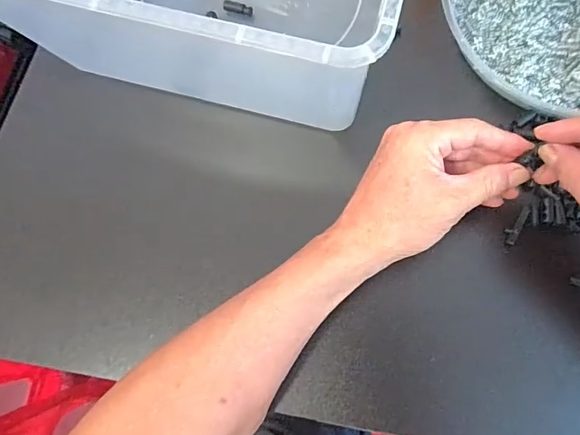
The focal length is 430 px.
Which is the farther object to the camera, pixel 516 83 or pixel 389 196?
pixel 516 83

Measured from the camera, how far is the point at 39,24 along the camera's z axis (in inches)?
13.37

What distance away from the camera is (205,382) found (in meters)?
0.260

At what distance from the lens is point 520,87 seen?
0.308 metres

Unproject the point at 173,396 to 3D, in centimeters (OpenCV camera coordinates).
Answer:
(-6.2, 10.0, 25.9)

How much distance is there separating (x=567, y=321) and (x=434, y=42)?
0.266 metres

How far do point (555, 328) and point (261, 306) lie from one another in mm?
250

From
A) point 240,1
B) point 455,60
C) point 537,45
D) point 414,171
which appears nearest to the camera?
point 414,171

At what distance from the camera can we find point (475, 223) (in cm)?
36.2

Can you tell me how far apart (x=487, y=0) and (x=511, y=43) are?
2.03 inches

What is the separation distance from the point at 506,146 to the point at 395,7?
0.118 m

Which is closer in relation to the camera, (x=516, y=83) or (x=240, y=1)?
(x=516, y=83)

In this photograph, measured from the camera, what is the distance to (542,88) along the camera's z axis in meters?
0.305

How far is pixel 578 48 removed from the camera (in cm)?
30.5

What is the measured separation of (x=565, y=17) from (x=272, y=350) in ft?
1.122

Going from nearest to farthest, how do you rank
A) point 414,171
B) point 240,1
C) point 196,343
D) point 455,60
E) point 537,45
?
point 414,171 < point 196,343 < point 537,45 < point 455,60 < point 240,1

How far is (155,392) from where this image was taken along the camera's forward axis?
26.1cm

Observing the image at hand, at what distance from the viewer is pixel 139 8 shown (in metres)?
0.226

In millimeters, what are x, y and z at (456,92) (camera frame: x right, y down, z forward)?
(147, -110, 346)

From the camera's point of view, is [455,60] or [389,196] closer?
[389,196]

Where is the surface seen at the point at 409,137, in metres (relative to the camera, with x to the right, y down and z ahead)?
(0.074, -0.049, 0.248)

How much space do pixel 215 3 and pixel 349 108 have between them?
0.157 metres

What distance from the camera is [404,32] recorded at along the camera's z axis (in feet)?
1.179
